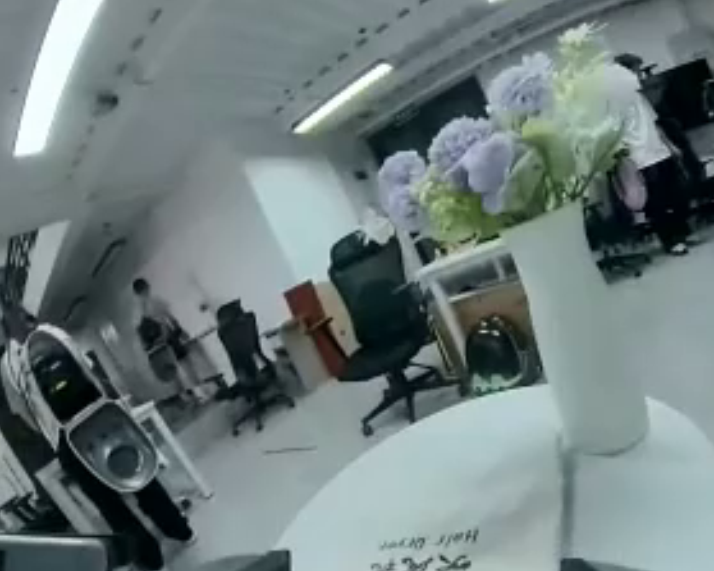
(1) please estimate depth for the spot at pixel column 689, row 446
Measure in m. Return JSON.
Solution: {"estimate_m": 0.242}
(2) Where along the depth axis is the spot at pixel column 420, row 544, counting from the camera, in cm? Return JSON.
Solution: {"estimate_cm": 28.5}
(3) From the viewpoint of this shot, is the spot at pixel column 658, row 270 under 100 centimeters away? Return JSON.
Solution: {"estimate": false}
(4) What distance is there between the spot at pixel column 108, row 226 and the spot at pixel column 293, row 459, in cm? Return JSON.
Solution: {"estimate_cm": 392.7}
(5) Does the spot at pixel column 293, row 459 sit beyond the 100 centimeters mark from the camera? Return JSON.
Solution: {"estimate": true}
